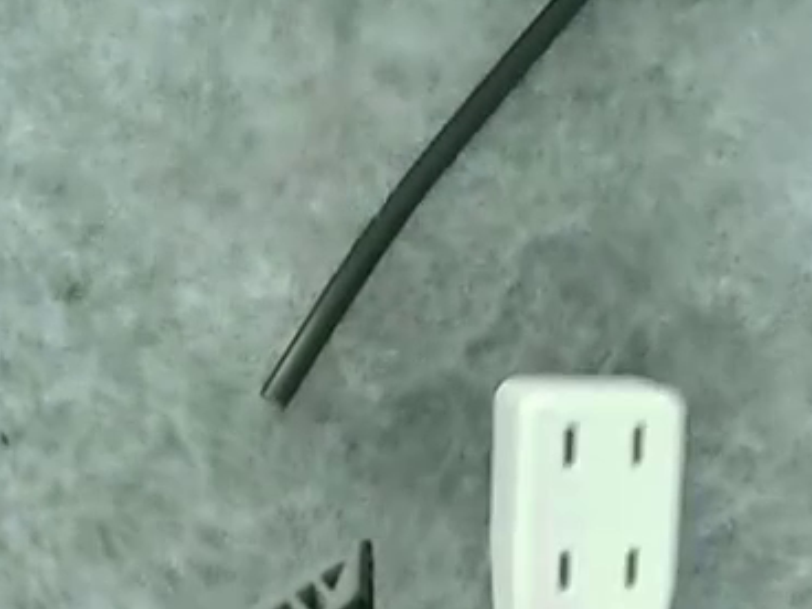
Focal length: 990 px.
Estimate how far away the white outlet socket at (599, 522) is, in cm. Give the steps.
True size: about 3.3 cm
Opposite edges: (490, 520), (677, 525)
Apparent size = sqrt((677 - 490)^2 + (525 - 520)^2) = 187 px
Distance from the camera = focal length * true size / apparent size = 990 * 3.3 / 187 = 17.5 cm
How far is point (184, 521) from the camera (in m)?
0.175
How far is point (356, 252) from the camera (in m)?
0.180
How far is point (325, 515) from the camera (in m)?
0.181
